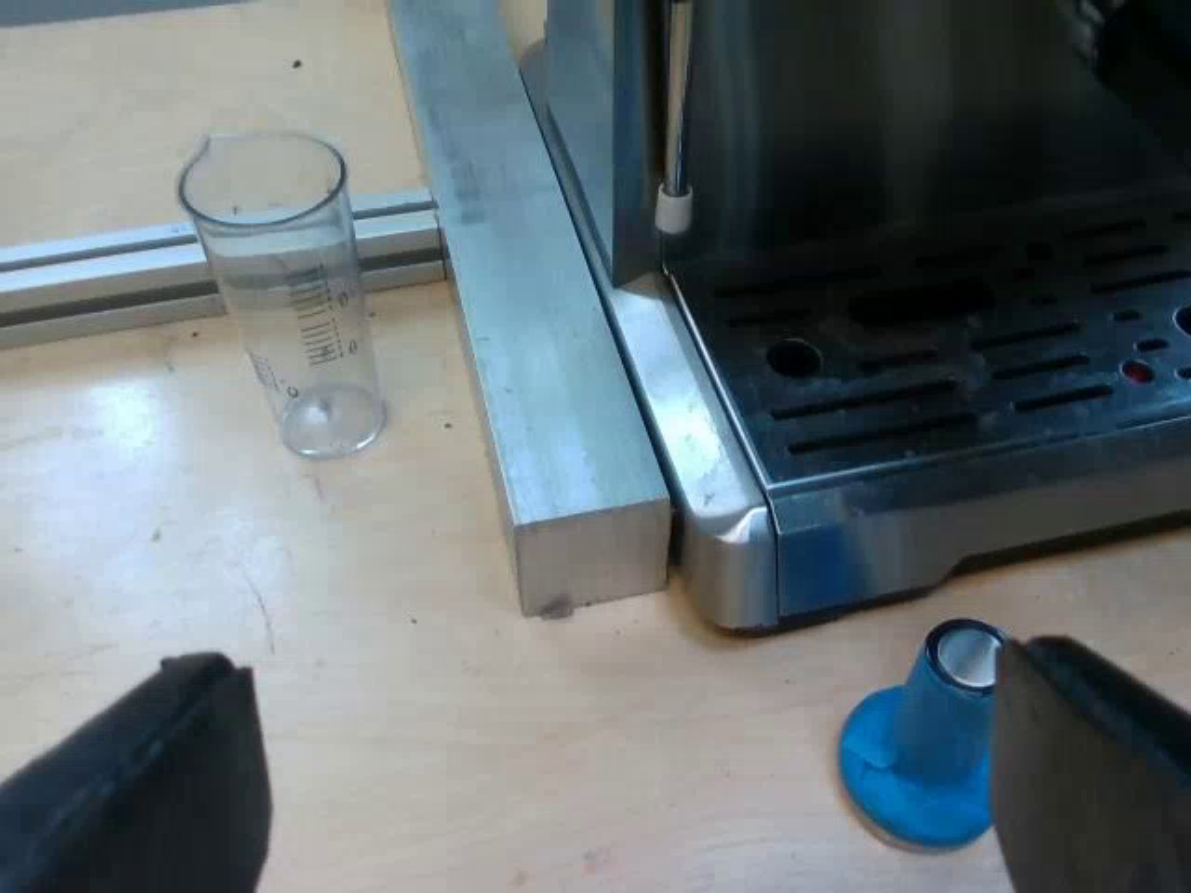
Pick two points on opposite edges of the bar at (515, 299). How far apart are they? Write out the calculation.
Actual size ~ 5.0 cm
Edge pixels: (462, 311), (592, 282)
Size in the image = sqrt((592 - 462)**2 + (311 - 282)**2) = 133 px
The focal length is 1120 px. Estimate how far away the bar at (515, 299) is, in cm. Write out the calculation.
Depth = focal length * actual size / size in the image = 1120 * 5.0 / 133 = 42.1 cm
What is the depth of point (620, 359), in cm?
39.8
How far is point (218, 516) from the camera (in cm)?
41.5
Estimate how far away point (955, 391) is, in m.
0.378
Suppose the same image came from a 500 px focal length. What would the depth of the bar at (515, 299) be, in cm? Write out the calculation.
Depth = focal length * actual size / size in the image = 500 * 5.0 / 133 = 18.8 cm
